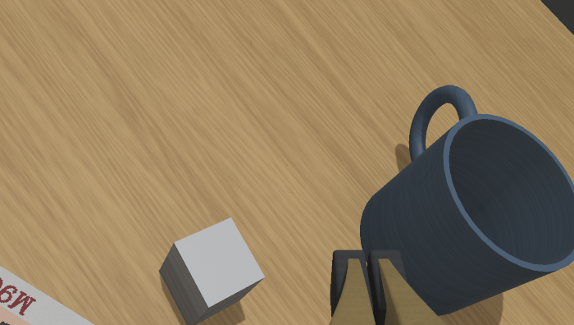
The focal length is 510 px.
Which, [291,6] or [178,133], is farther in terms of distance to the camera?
[291,6]

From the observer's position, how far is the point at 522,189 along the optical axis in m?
0.27

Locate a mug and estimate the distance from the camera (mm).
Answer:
(494, 196), 290 mm

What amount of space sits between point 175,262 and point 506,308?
200 millimetres

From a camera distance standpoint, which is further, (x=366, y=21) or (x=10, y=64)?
(x=366, y=21)

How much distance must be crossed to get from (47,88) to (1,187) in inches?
2.25

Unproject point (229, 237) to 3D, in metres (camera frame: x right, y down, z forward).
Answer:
(-0.024, 0.031, 0.215)

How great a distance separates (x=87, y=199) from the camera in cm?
23.9

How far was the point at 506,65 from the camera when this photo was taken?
42.1 centimetres

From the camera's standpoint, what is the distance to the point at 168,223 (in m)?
0.25

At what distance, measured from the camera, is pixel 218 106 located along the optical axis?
0.29m

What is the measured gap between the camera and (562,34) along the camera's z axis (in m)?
0.48

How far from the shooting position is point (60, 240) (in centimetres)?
22.6

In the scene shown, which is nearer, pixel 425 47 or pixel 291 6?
pixel 291 6

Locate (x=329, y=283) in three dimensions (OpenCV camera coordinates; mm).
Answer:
(22, 62, 263)

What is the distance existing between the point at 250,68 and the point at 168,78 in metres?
0.05

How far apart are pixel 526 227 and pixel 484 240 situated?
78 mm

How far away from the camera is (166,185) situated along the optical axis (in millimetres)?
257

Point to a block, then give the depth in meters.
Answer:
(210, 272), 0.205 meters
